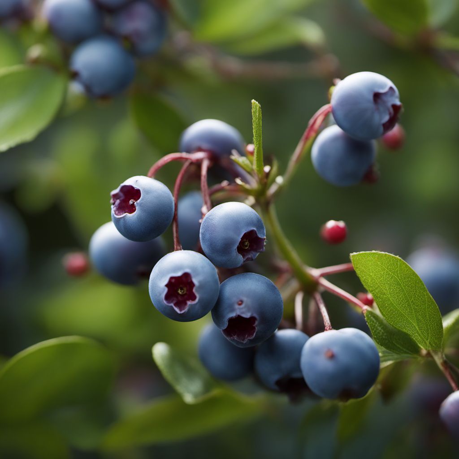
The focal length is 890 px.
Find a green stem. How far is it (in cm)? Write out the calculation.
Position in the image: (287, 249)
Endpoints: (264, 206), (311, 292)
Size in pixels = √((311 - 264)² + (292 - 206)²) = 98 px
Actual size ≈ 1.8 cm
Distance = focal length · actual size / size in pixels = 890 · 1.8 / 98 = 16.3 cm
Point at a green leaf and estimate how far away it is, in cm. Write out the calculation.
Position in the image: (179, 420)
Endpoints: (105, 437), (261, 404)
Size in pixels = √((261 - 105)² + (437 - 404)²) = 159 px
Actual size ≈ 3.2 cm
Distance = focal length · actual size / size in pixels = 890 · 3.2 / 159 = 17.9 cm
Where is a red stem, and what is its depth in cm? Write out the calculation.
Position in the image: (175, 203)
Endpoints: (174, 249), (188, 159)
Size in pixels = √((188 - 174)² + (249 - 159)²) = 91 px
Actual size ≈ 1.6 cm
Distance = focal length · actual size / size in pixels = 890 · 1.6 / 91 = 15.6 cm
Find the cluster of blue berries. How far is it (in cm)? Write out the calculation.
Position in the image: (355, 127)
Endpoints: (330, 183), (379, 74)
Size in pixels = √((379 - 330)² + (183 - 74)²) = 120 px
Actual size ≈ 2.0 cm
Distance = focal length · actual size / size in pixels = 890 · 2.0 / 120 = 14.8 cm
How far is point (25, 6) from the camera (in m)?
0.196
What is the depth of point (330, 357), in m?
0.143
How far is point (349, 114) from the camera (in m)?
0.152
